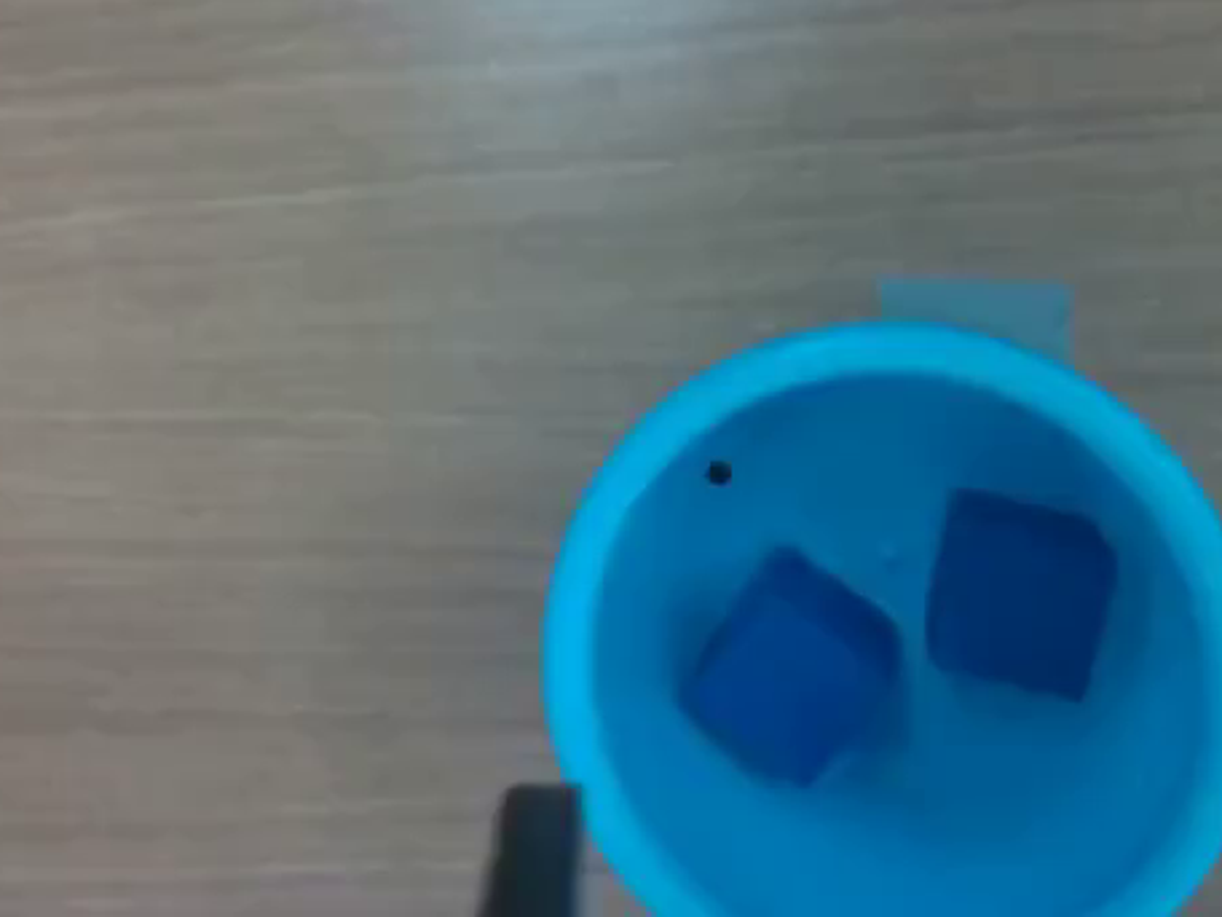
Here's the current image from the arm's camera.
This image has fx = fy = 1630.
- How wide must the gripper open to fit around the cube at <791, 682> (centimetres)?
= 3.0
